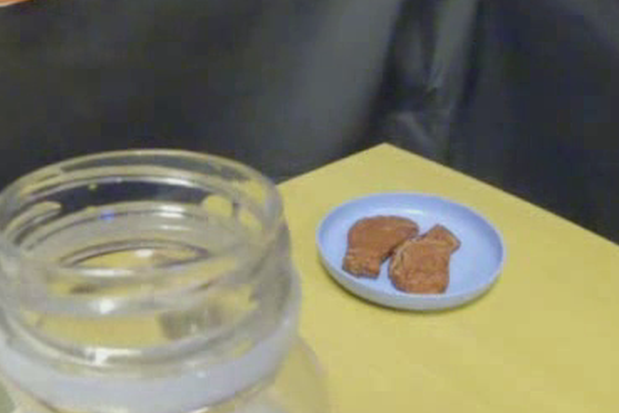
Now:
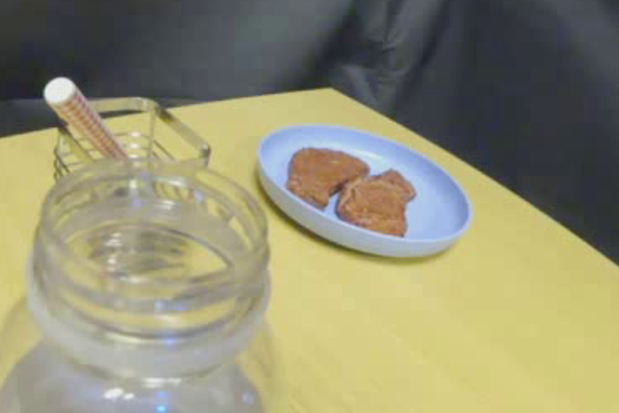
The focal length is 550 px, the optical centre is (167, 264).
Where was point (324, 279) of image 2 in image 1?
[377, 340]
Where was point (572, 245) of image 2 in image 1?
[616, 258]
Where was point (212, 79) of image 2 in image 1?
[278, 159]
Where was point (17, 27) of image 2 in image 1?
[100, 144]
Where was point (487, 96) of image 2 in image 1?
[534, 112]
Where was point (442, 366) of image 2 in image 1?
[480, 397]
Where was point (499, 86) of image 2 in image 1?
[542, 101]
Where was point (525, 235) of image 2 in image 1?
[569, 258]
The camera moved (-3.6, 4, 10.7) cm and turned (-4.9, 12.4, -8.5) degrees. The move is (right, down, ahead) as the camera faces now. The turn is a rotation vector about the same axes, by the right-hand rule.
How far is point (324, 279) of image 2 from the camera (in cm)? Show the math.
Match in image 1: (377, 340)
Lens distortion: too large to triangulate
Estimated depth ≈ 39.2 cm
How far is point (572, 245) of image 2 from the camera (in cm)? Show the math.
Match in image 1: (616, 258)
Lens distortion: too large to triangulate
Estimated depth ≈ 49.5 cm
